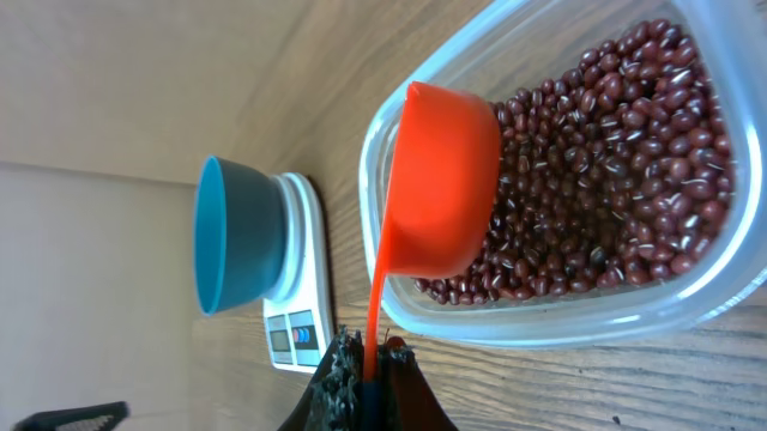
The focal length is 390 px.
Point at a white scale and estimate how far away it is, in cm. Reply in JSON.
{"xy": [296, 301], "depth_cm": 40.6}
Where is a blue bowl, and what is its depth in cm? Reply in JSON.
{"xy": [237, 207], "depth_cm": 35.3}
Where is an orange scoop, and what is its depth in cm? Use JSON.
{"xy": [444, 178], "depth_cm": 10.5}
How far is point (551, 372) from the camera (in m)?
0.193
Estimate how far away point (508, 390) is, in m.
0.213
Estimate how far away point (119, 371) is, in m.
0.932
